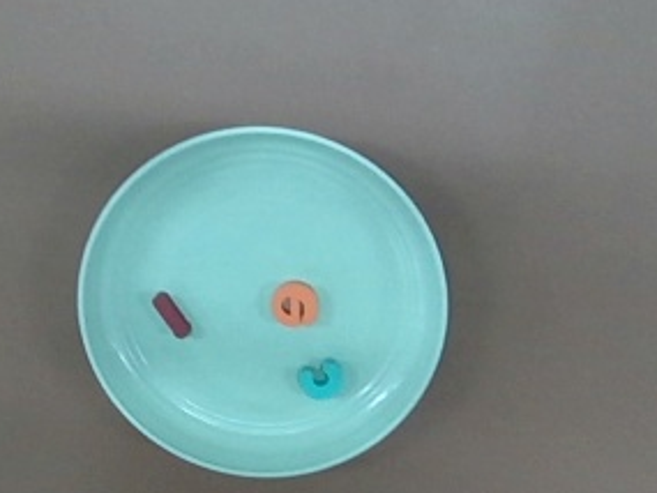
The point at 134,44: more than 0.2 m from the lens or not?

Yep

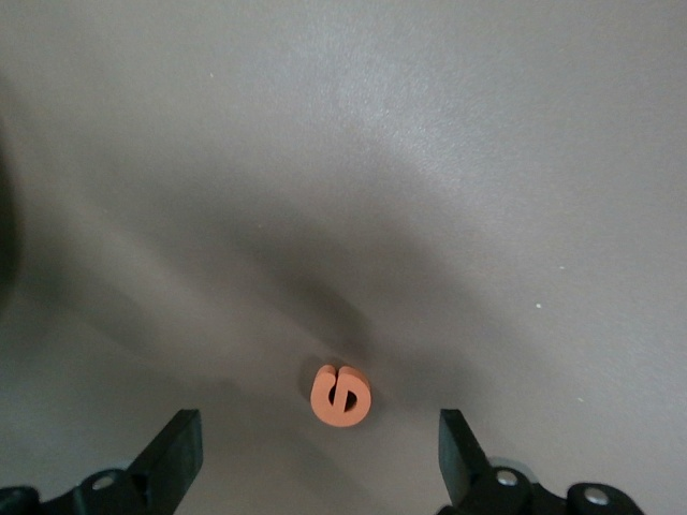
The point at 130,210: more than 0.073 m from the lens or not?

Yep

